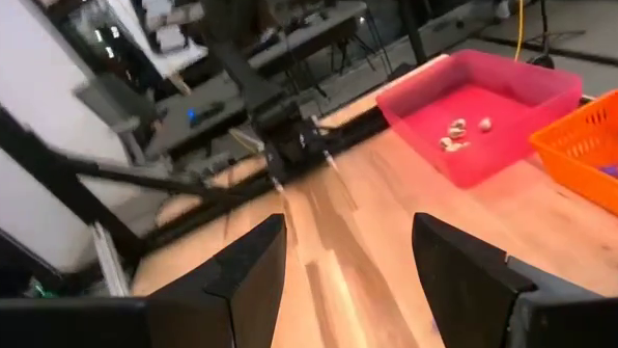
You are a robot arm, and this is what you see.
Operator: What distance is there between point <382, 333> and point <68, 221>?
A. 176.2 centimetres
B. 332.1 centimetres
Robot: B. 332.1 centimetres
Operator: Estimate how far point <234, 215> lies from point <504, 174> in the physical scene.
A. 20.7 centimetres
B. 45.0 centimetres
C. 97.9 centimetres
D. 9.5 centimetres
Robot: B. 45.0 centimetres
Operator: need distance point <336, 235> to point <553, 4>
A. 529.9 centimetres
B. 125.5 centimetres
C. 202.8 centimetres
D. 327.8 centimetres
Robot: D. 327.8 centimetres
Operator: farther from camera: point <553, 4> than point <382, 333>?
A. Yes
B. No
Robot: A. Yes
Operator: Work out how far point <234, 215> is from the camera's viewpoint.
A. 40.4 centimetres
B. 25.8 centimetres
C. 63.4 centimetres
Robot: C. 63.4 centimetres
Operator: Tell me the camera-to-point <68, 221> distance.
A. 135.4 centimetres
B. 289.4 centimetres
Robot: B. 289.4 centimetres
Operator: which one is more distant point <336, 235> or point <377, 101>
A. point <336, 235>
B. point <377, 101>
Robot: B. point <377, 101>
